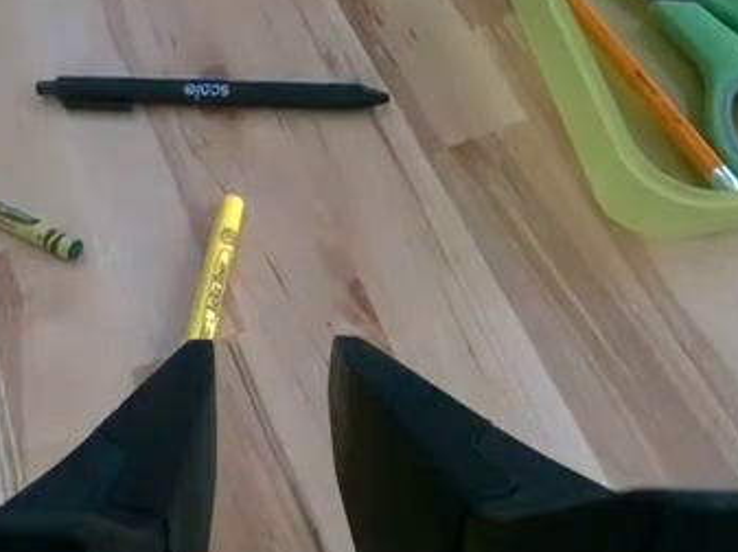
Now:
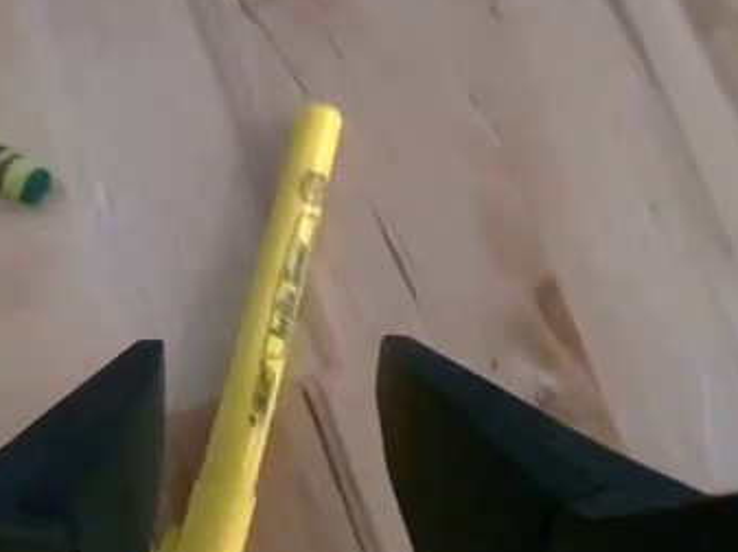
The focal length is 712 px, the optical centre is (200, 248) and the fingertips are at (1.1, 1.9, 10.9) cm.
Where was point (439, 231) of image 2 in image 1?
[297, 257]
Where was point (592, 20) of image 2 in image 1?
[374, 151]
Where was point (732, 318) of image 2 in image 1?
[450, 295]
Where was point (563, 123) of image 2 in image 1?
[361, 202]
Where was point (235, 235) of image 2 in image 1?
[187, 266]
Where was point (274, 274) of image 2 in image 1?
[208, 281]
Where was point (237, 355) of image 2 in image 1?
[189, 325]
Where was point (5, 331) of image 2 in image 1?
[60, 325]
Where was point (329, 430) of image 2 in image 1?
[242, 362]
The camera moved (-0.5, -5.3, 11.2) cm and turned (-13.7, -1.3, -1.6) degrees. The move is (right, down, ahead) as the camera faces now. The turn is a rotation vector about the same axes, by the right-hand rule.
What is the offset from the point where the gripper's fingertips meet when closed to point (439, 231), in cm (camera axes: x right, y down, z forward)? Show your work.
Match in image 1: (297, 257)
Lens distortion: small
Without the rotation = (297, 257) rotated by (13.7, 1.3, 1.6) degrees = (318, 87)
Disparity in y = 87 - 231 = -144 px
Pixels from centre = 87 - 248 = -161 px
Depth = (focal length × move down - pixels from centre × move ahead) / disparity = (712 × (-5.3) - (-161) × 11.2) / (-144) = (-3773.6 - (-1803.2)) / (-144) = -1970.4 / (-144) = 13.7 cm
Right of the camera = (x - centre x) × depth / focal length = (439 - 200) × 13.7 / 712 = 4.6 cm
Down from the camera = (y - centre y) × depth / focal length = (231 - 248) × 13.7 / 712 = -0.3 cm
From the fingertips = (right, down, depth) - fingertips = (4.6, -0.3, 13.7) - (1.1, 1.9, 10.9) = (3.5, -2.2, 2.8) cm
Is that point where the fingertips would close? no
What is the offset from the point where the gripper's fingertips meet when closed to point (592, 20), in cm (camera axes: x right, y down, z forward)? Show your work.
Match in image 1: (374, 151)
Lens distortion: small
Without the rotation = (374, 151) rotated by (13.7, 1.3, 1.6) degrees = (408, -27)
Disparity in x = 408 - 592 = -184 px
Pixels from centre = 408 - 200 = 208 px
Depth = (focal length × move right - pixels from centre × move ahead) / disparity = (712 × (-0.5) - 208 × 11.2) / (-184) = (-356 - 2329.6) / (-184) = -2685.6 / (-184) = 14.6 cm
Right of the camera = (x - centre x) × depth / focal length = (592 - 200) × 14.6 / 712 = 8.0 cm
Down from the camera = (y - centre y) × depth / focal length = (20 - 248) × 14.6 / 712 = -4.7 cm
From the fingertips = (right, down, depth) - fingertips = (8.0, -4.7, 14.6) - (1.1, 1.9, 10.9) = (6.9, -6.6, 3.7) cm
Is that point where the fingertips would close? no
